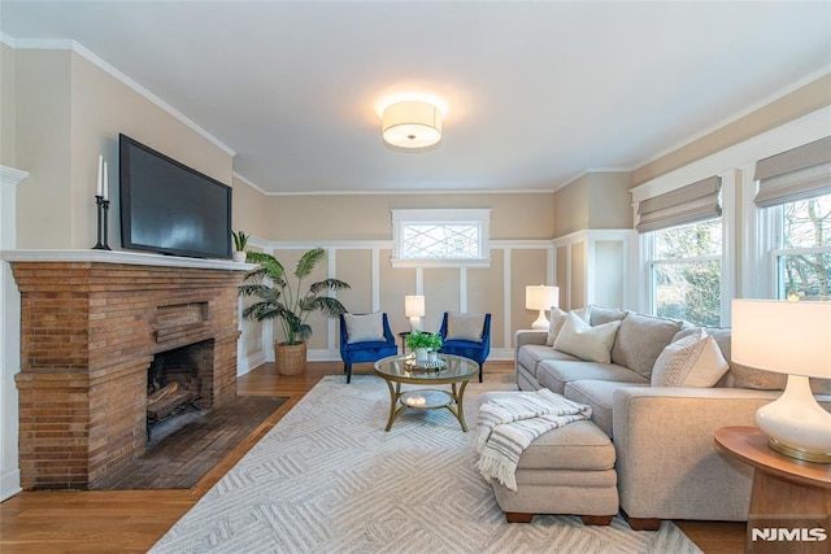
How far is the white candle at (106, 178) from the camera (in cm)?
232.7
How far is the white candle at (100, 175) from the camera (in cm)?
224.2
